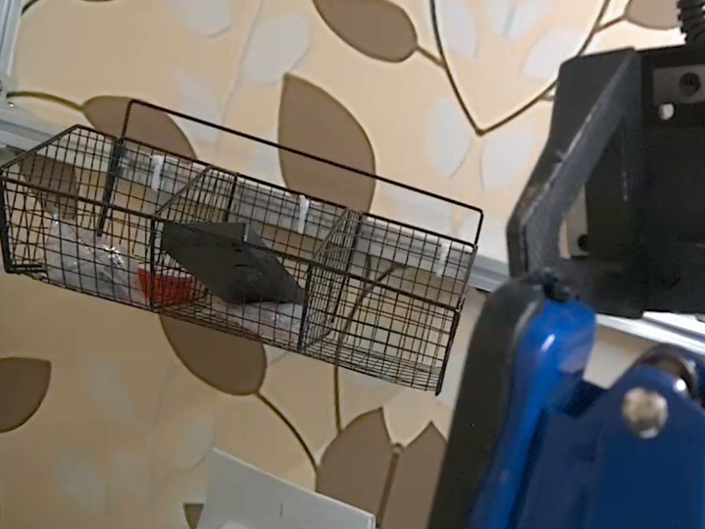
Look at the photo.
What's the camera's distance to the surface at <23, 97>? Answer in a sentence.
In camera coordinates, the surface at <23, 97> has a depth of 74.5 cm.
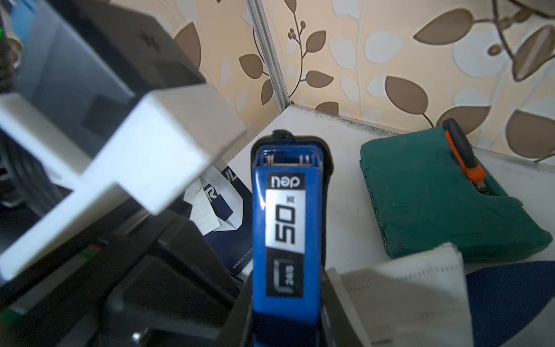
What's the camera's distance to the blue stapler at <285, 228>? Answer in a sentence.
In camera coordinates, the blue stapler at <285, 228> has a depth of 8.3 cm.
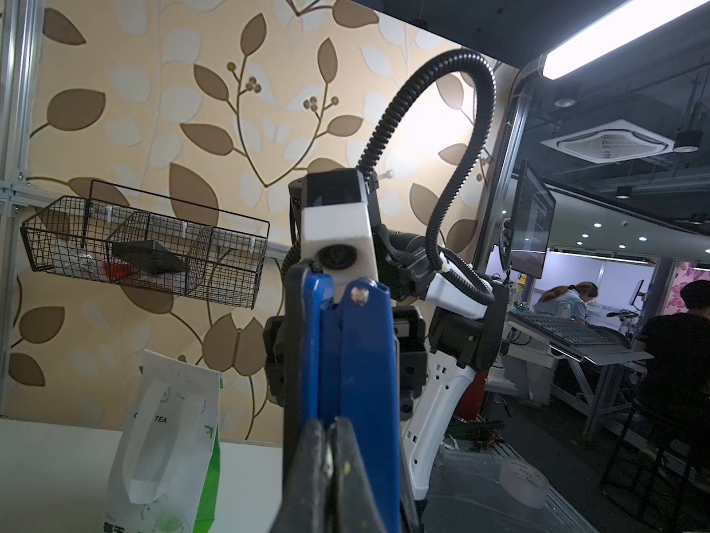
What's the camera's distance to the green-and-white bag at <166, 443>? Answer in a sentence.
In camera coordinates, the green-and-white bag at <166, 443> has a depth of 37.1 cm.
